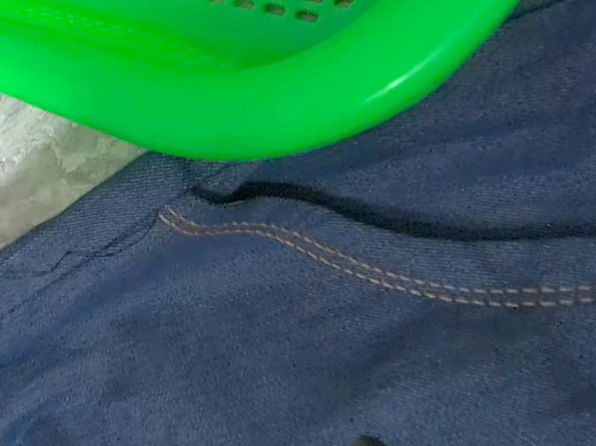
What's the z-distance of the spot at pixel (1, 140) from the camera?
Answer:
252 mm
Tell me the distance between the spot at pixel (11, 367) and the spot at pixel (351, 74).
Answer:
196 mm
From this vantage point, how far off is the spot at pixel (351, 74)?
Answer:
118 mm
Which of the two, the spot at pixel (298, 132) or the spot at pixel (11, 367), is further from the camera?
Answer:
the spot at pixel (11, 367)
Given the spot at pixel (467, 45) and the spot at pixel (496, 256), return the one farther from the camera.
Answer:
the spot at pixel (496, 256)
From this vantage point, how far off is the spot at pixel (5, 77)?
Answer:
134 mm
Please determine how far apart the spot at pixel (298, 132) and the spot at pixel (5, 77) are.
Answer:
74 mm
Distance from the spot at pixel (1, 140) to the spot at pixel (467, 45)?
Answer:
213 mm
